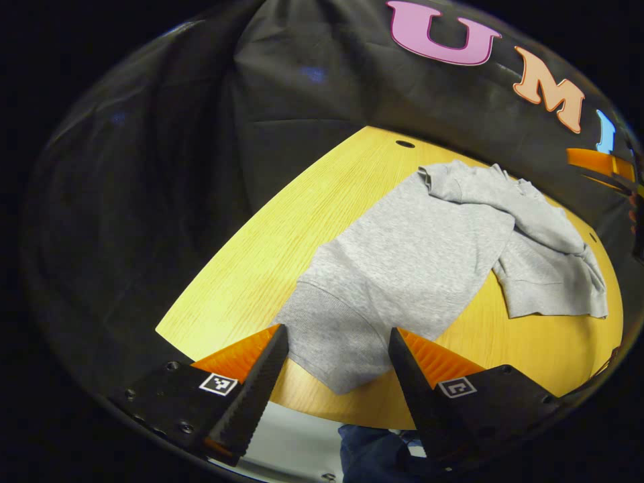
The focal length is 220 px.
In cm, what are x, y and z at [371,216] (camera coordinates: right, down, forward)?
(5.6, -3.3, 24.1)

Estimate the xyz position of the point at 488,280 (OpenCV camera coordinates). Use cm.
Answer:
(18.3, 4.9, 18.1)

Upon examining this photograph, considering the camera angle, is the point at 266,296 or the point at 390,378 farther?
the point at 266,296

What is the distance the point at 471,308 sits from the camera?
6.23 inches

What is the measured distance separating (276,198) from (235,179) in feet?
1.317

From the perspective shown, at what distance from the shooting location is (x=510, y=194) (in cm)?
26.3

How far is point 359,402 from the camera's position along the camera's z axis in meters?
0.107

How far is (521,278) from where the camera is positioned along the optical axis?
173mm

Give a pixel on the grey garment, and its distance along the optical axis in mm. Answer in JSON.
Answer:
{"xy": [420, 255], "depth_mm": 203}

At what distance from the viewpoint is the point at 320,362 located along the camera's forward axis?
129mm

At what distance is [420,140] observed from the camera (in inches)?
20.85

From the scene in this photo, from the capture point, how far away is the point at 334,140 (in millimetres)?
589

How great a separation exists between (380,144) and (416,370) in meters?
0.510

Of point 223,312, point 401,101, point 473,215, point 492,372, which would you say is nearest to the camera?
point 492,372

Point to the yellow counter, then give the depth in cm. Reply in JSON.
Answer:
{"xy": [286, 235], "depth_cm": 21.8}

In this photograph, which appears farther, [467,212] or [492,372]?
[467,212]

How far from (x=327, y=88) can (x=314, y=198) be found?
468mm

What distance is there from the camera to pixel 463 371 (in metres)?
0.071

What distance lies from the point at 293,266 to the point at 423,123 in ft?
1.963
